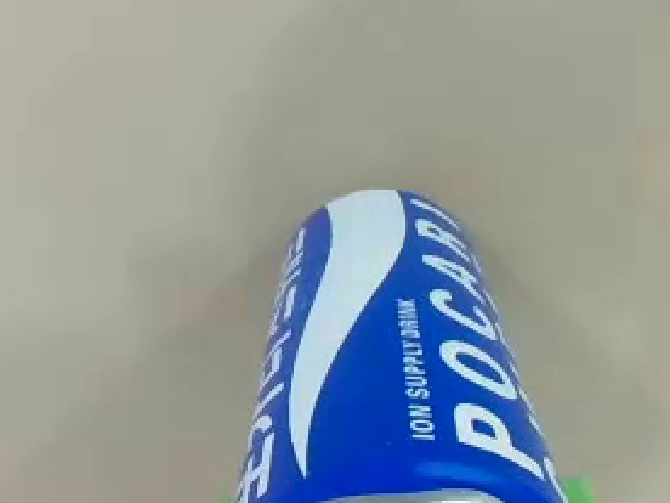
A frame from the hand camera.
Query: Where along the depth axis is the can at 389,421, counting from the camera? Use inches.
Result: 4.7 in.
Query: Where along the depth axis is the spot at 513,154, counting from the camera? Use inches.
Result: 8.8 in.
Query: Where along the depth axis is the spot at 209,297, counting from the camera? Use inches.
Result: 9.3 in.
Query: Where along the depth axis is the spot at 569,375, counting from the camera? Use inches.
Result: 9.6 in.
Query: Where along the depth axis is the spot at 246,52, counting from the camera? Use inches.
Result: 8.5 in.
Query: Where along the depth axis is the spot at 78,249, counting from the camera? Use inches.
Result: 9.1 in.
